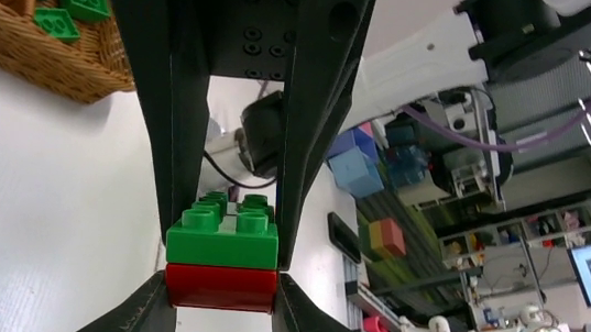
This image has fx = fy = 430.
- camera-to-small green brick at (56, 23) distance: 42.7 cm.
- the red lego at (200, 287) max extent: 3.2 cm.
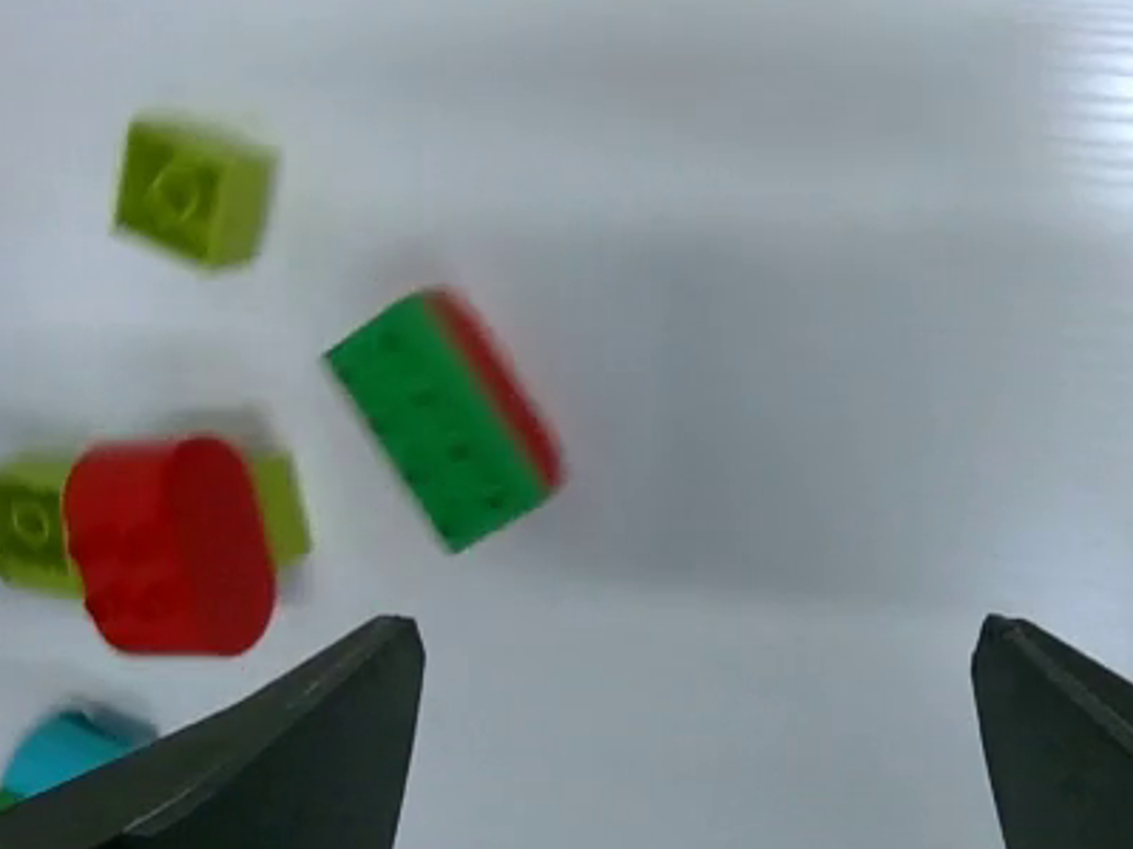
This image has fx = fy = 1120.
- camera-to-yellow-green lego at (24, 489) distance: 33.7 cm.
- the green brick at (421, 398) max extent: 6.0 cm.
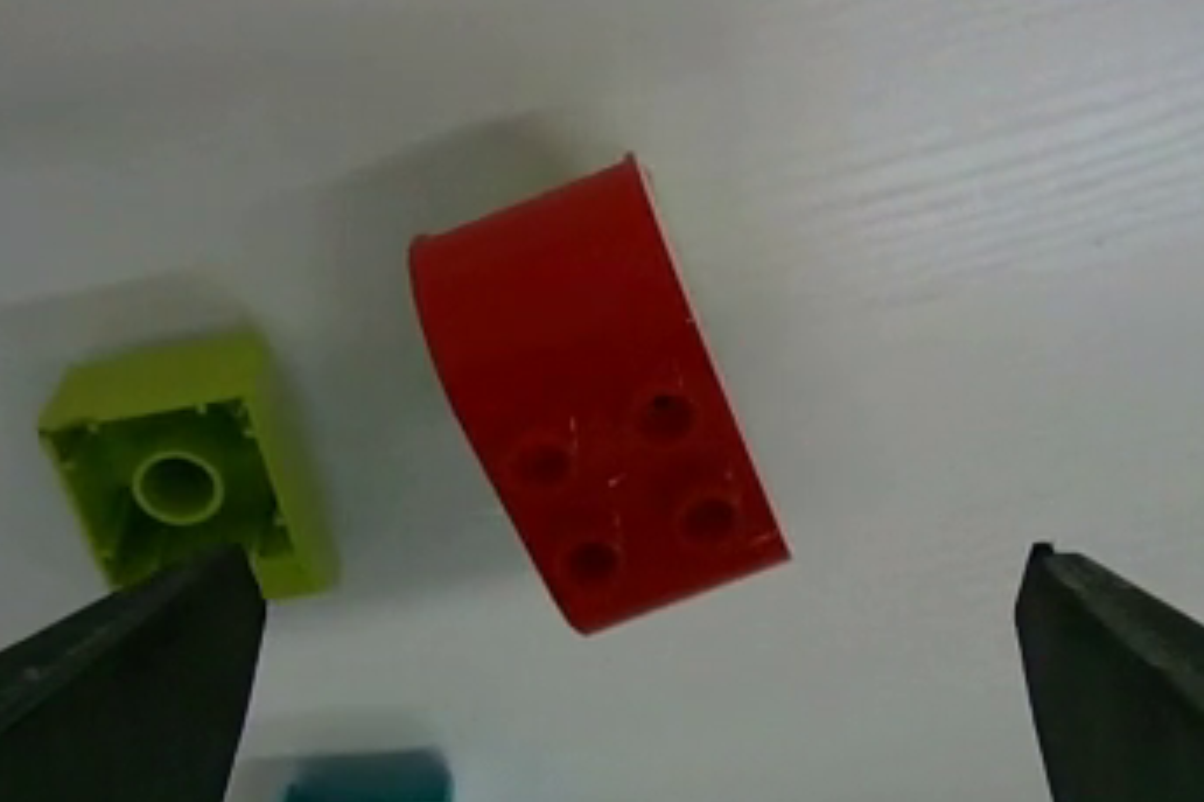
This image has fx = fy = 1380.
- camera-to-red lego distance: 16.5 cm.
